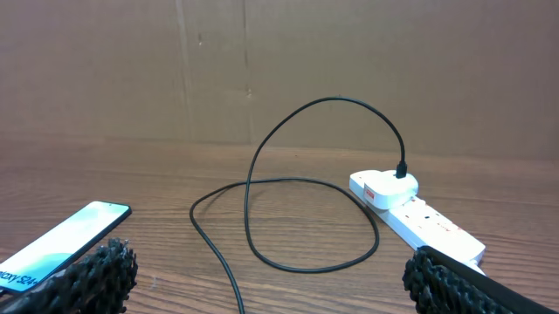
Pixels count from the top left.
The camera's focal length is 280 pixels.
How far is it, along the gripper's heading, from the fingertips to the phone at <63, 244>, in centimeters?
20.5 centimeters.
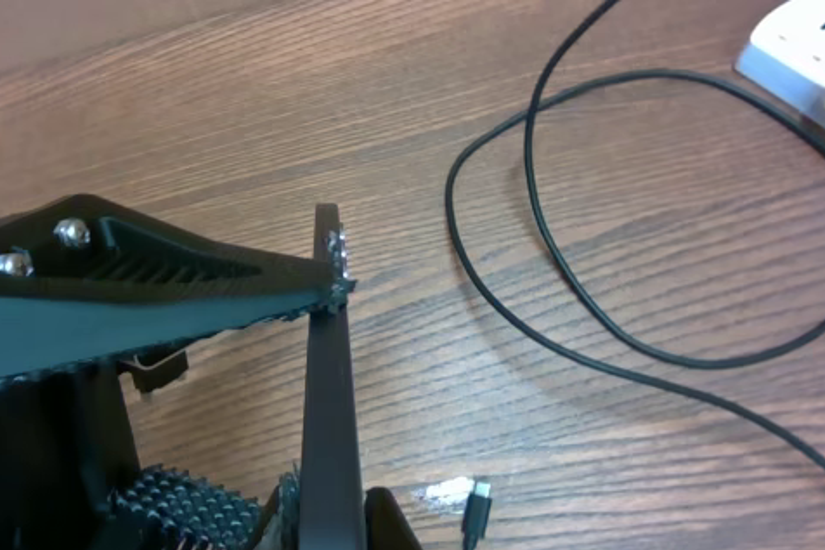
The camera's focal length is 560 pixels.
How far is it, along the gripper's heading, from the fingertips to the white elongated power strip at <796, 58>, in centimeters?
28.8 centimeters.
